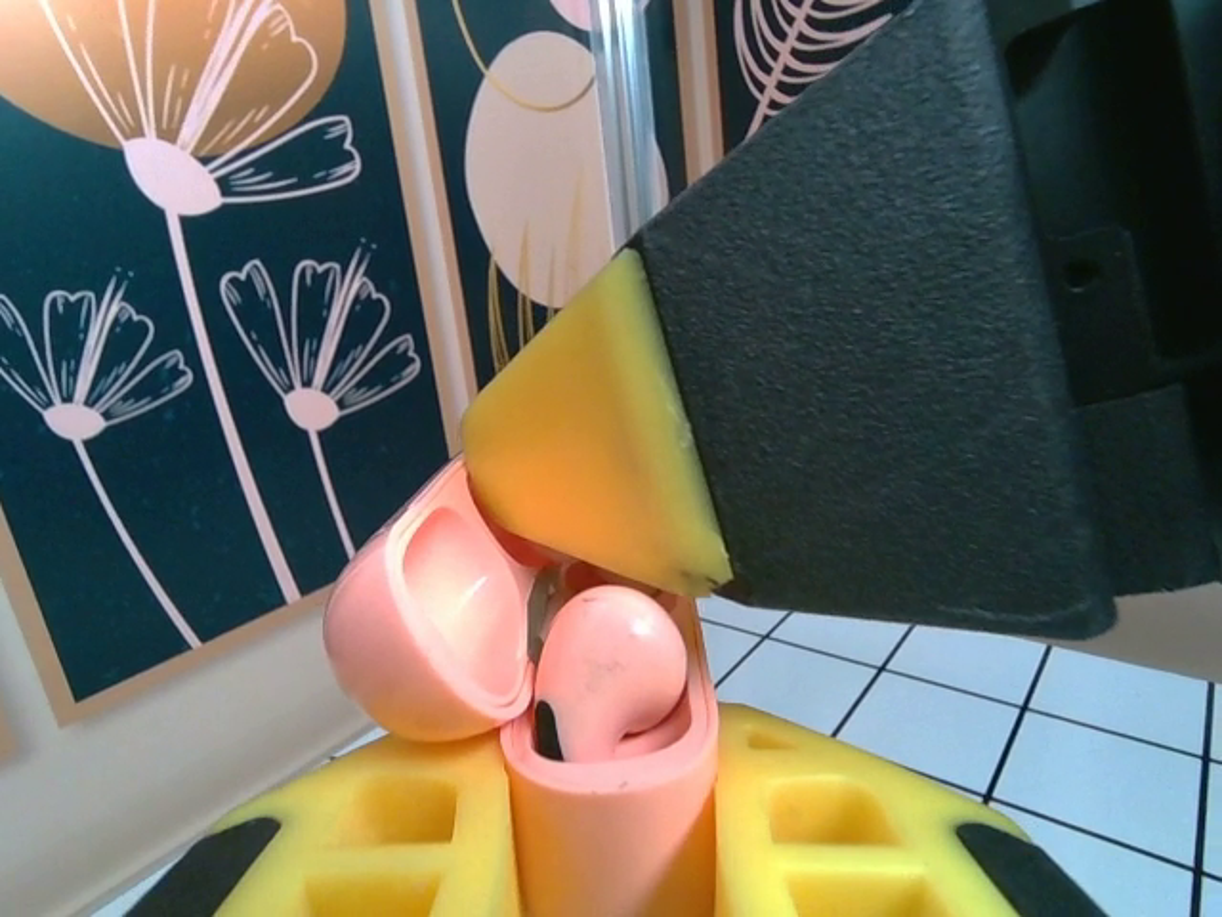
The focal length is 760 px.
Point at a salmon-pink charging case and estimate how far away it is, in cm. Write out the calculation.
Location: (426, 610)
Edge pixels: (375, 535), (502, 723)
Apparent size = √((502 - 375)² + (723 - 535)²) = 227 px
Real size ≈ 2.1 cm
Depth = focal length · real size / apparent size = 760 · 2.1 / 227 = 7.0 cm
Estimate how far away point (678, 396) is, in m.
0.069
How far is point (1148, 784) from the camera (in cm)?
44.7
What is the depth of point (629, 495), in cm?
7.5
